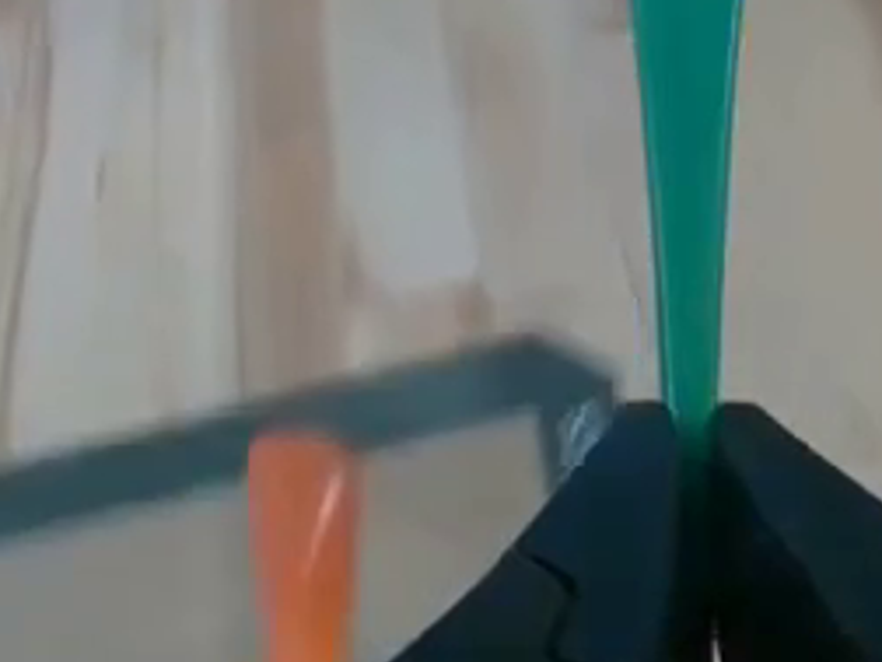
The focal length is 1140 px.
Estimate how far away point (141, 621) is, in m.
0.305
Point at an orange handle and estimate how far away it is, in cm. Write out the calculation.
Location: (299, 464)
Opposite edges: (253, 558), (355, 558)
Size in pixels = 355 - 253 = 102 px
Physical size ≈ 2.9 cm
Distance from the camera = focal length × physical size / size in pixels = 1140 × 2.9 / 102 = 32.4 cm
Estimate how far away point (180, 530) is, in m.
0.318
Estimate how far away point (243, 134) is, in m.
0.397
